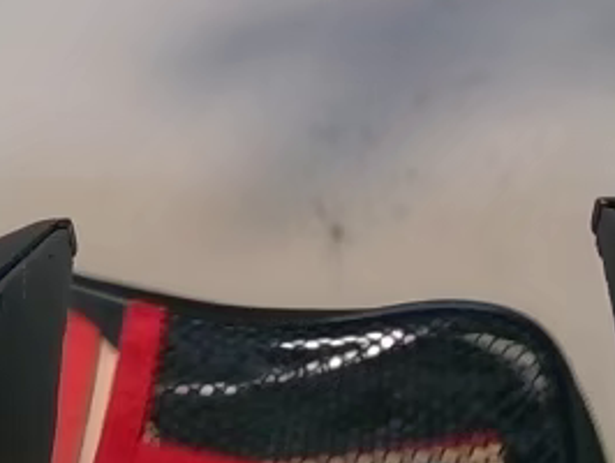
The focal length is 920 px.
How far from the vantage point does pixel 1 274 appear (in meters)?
0.103

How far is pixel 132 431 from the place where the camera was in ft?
0.813

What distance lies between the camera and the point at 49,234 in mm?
118

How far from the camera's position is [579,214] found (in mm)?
321
